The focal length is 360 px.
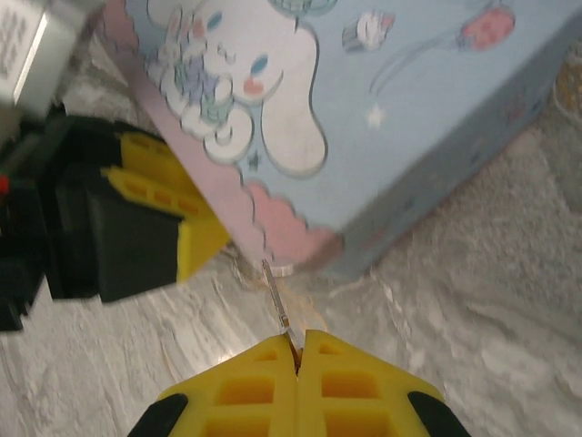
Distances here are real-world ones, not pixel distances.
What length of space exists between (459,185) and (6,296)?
183 millimetres

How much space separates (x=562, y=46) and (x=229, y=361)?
12.4cm

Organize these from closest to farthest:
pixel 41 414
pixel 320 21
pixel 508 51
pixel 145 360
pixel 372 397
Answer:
1. pixel 372 397
2. pixel 508 51
3. pixel 320 21
4. pixel 145 360
5. pixel 41 414

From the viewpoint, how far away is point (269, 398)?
7.2 cm

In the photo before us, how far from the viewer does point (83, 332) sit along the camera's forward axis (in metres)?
0.26

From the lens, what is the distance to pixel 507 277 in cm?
14.8

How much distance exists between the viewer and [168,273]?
0.15 meters

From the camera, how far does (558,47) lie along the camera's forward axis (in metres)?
0.10

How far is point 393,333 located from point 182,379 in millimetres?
130

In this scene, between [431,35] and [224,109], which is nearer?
[431,35]

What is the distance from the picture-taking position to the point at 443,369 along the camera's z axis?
0.15 meters

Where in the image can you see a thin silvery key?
(277, 302)

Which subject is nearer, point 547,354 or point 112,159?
point 547,354

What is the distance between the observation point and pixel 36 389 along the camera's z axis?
10.65 inches

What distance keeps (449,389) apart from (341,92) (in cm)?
13.0

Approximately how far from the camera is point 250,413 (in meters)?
0.06

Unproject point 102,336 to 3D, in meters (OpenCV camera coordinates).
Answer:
(-0.135, 0.084, 0.250)

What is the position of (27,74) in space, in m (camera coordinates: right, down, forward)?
(-0.079, -0.043, 0.105)
